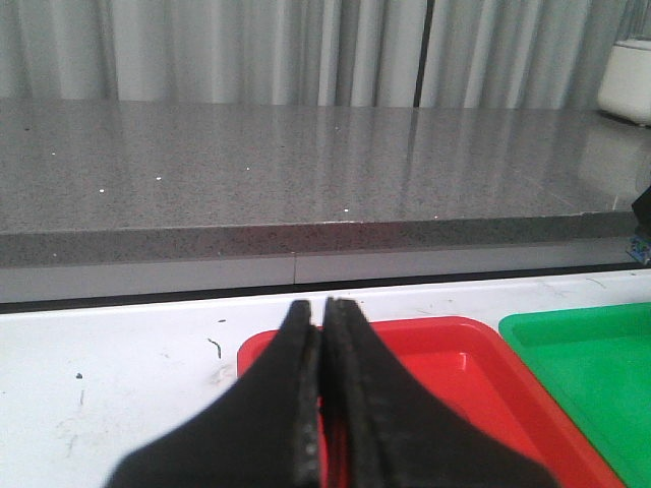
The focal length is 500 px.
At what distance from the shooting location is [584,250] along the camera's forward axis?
69.4 cm

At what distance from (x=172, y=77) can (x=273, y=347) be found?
3.780 feet

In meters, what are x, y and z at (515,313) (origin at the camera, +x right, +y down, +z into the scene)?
(0.227, 0.111, 0.603)

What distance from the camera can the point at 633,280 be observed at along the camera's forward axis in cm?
69.6

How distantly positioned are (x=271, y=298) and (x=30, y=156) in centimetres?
44.0

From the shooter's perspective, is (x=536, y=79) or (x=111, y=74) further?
(x=536, y=79)

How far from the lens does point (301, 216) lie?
59.8 centimetres

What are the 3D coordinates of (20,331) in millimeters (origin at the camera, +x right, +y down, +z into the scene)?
(-318, 115, 524)

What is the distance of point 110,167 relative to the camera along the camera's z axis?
28.28 inches

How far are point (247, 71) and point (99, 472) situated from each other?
3.136ft

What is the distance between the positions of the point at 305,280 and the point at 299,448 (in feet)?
1.844

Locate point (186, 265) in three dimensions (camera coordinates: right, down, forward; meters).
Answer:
(-0.163, 0.052, 0.582)

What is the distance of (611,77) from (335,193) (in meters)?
0.911

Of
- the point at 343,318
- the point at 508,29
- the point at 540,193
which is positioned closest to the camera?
the point at 343,318

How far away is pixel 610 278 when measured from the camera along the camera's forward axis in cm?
69.8

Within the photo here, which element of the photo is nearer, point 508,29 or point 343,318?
point 343,318

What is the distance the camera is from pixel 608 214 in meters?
0.662

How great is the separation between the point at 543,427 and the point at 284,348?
39.4 cm

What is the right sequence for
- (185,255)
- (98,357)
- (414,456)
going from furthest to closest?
(185,255)
(98,357)
(414,456)

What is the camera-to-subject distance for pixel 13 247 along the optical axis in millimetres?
524

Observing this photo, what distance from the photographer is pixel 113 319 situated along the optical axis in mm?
552

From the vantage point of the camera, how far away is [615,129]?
1140 mm

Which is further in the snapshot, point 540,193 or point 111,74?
point 111,74
